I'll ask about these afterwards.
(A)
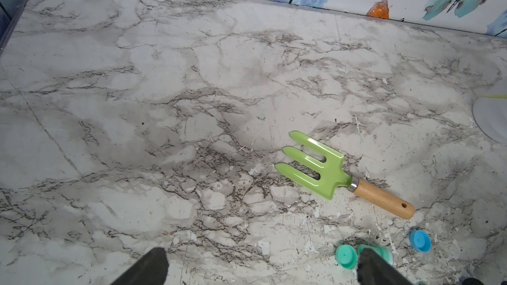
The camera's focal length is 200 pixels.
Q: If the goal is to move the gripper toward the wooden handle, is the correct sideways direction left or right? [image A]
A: right
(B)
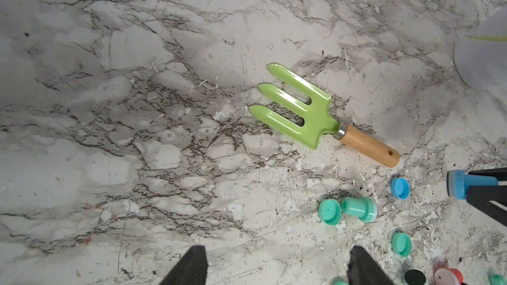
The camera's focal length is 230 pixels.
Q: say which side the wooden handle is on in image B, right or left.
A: right
